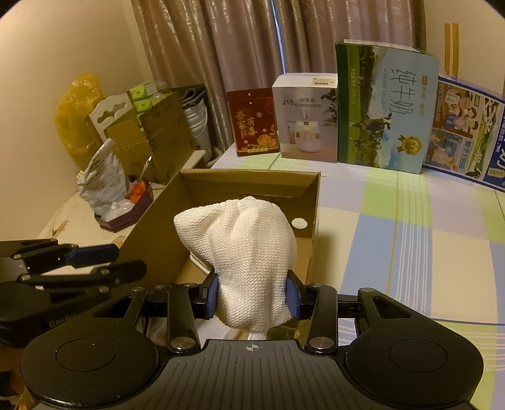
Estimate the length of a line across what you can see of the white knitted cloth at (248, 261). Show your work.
True size ≈ 7.8 cm
Edges: (221, 202), (279, 325)
Size in pixels = √((279 - 221)² + (325 - 202)²) = 136 px
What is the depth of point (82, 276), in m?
0.125
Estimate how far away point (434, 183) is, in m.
0.409
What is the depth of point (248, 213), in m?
0.127
